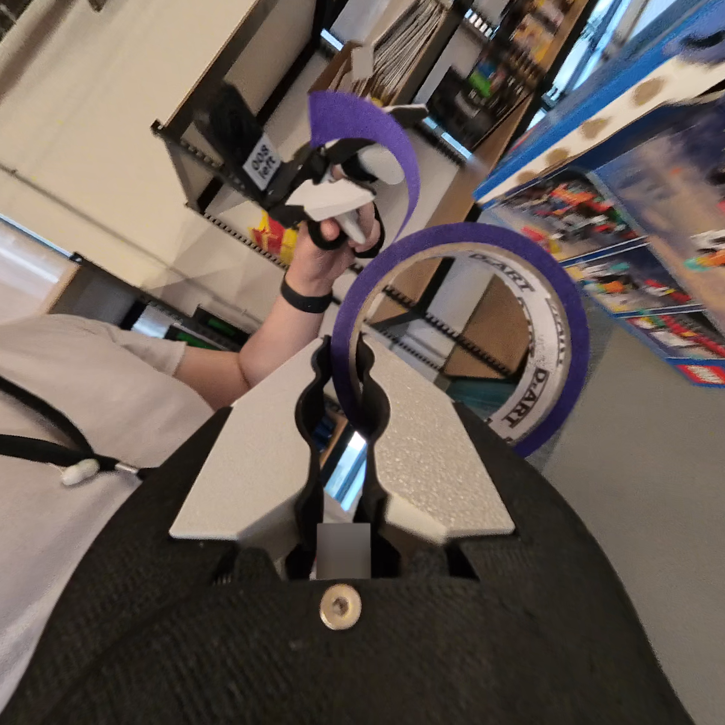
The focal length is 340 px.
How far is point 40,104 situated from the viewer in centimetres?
161.8

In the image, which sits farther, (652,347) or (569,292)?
(652,347)

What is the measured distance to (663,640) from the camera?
25.0 centimetres

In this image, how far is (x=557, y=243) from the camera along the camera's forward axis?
0.251m

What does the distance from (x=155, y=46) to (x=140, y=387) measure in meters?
2.347

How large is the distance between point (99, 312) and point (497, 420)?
5.581ft

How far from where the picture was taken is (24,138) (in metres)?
1.601

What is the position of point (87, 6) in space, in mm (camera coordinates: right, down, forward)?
(-1362, -1761, 1668)

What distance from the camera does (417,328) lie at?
216.2cm

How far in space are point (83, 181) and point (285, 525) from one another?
91.16 inches

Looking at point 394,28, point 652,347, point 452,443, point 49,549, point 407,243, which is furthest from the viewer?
point 394,28

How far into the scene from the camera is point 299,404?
0.095 metres

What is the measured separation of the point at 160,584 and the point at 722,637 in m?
0.346

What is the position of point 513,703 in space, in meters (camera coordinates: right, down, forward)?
(0.018, 0.041, 0.042)

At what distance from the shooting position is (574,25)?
1699 mm

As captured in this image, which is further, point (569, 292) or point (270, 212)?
point (270, 212)

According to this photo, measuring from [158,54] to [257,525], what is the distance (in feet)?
8.429

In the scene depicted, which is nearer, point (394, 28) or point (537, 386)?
point (537, 386)

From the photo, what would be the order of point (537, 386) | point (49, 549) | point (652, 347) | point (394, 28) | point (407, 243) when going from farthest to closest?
point (394, 28) > point (652, 347) > point (49, 549) > point (537, 386) > point (407, 243)

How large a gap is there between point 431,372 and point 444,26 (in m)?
1.650

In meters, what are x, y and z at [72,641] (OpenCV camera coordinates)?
(-0.042, 0.041, 0.048)

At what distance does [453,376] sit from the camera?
7.220 feet

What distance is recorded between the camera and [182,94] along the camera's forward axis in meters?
1.796
